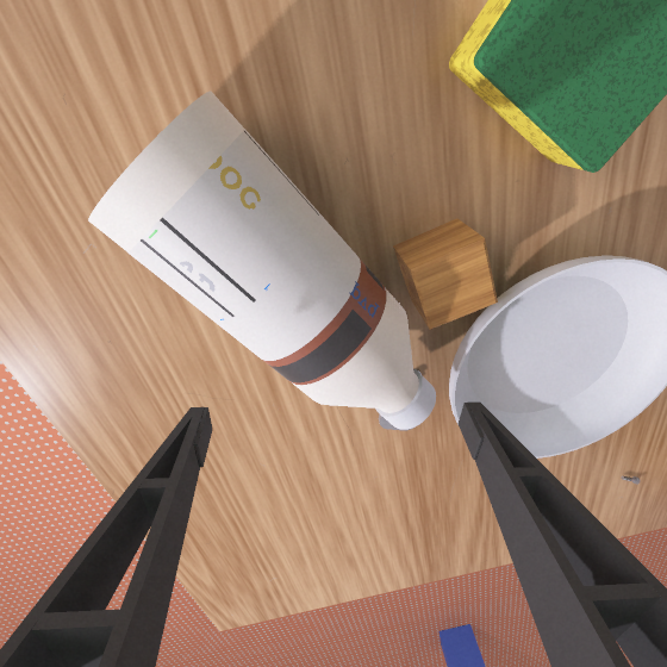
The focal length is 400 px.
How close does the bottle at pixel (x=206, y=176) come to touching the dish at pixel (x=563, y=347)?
~1.3 cm.

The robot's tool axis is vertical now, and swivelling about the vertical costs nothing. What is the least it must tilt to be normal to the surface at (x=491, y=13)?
~90°.

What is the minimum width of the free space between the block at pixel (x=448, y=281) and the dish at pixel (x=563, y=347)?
~0.9 cm.

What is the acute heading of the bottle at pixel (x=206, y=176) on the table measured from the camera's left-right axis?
~49°.

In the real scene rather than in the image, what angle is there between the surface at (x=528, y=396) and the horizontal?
~0°.

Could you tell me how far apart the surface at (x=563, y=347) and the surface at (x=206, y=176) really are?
~22.3 cm.

